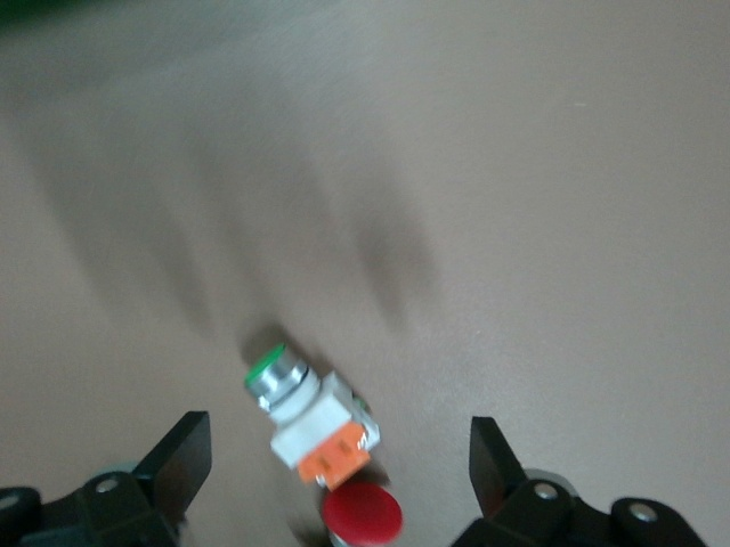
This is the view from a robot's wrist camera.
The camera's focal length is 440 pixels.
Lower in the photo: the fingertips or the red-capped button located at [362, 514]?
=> The red-capped button located at [362, 514] is lower in the photo.
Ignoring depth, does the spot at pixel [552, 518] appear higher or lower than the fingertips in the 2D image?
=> In the 2D image, the spot at pixel [552, 518] appears lower than the fingertips.
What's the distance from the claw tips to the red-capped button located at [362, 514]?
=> 6.4 cm, roughly.
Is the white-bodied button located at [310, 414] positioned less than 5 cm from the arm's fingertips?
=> Yes
